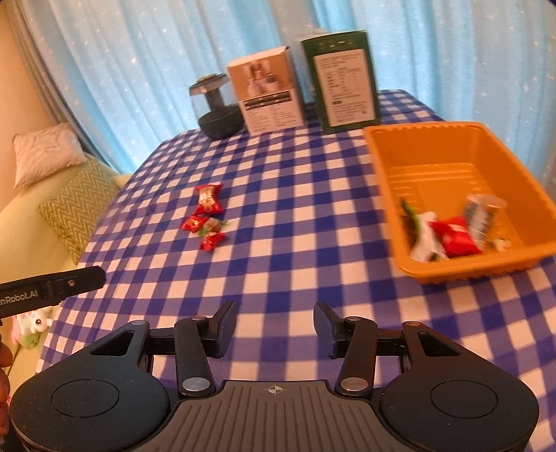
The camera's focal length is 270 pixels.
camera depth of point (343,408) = 47 mm
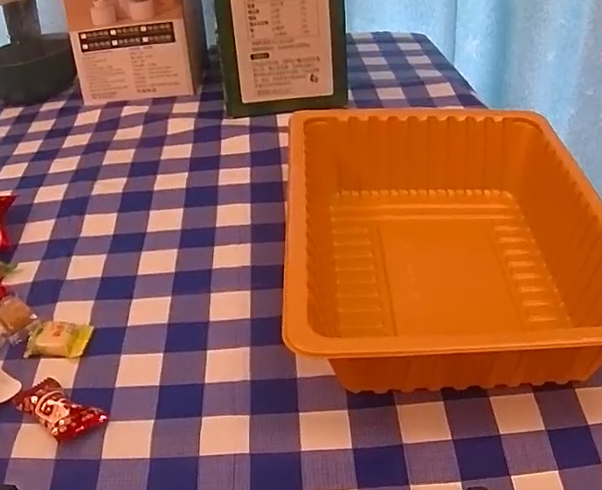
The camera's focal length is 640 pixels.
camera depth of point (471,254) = 478 mm
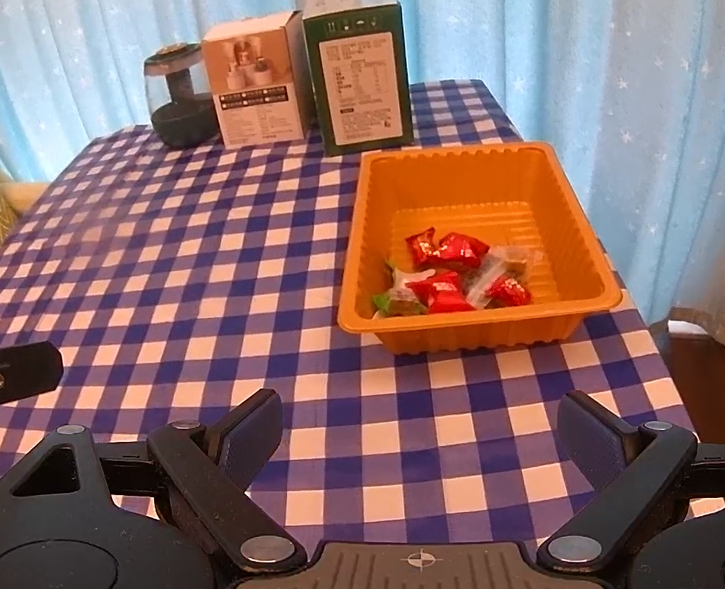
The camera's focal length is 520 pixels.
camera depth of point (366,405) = 410 mm
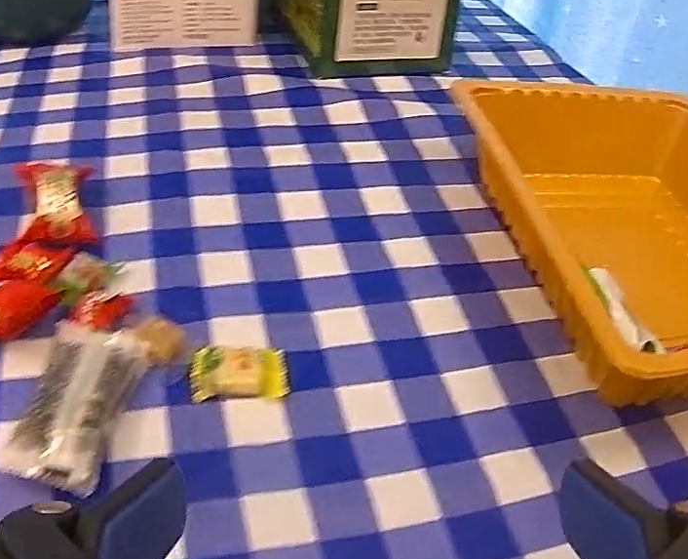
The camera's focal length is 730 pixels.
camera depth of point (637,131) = 525 mm
